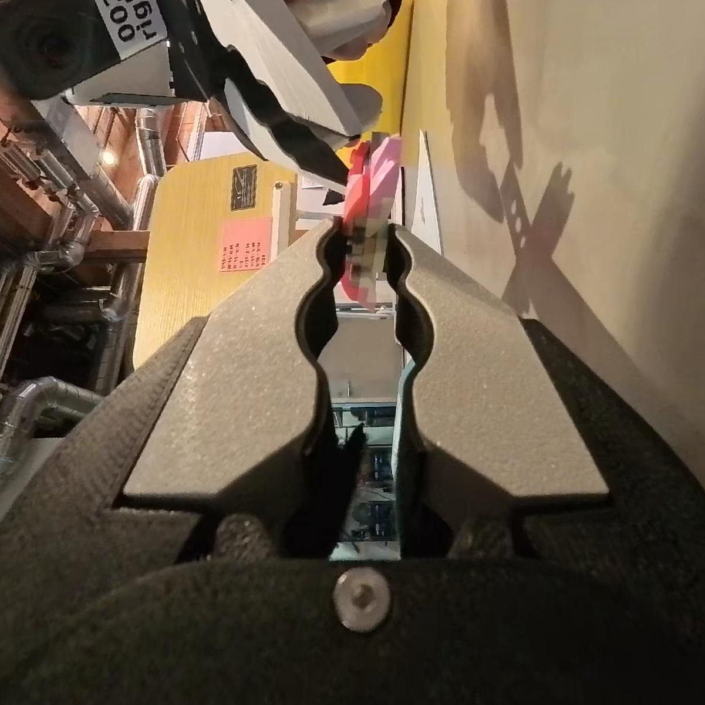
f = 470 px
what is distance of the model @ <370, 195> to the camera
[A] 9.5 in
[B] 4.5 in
B
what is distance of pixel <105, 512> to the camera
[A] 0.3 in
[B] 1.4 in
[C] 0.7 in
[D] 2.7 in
D
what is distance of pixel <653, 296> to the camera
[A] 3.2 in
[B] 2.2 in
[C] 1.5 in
A
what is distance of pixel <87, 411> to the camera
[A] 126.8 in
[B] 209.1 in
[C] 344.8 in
A
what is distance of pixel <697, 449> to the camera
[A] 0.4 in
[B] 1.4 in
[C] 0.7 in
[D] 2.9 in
D
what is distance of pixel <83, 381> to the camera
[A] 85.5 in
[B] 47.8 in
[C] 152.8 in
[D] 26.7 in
C
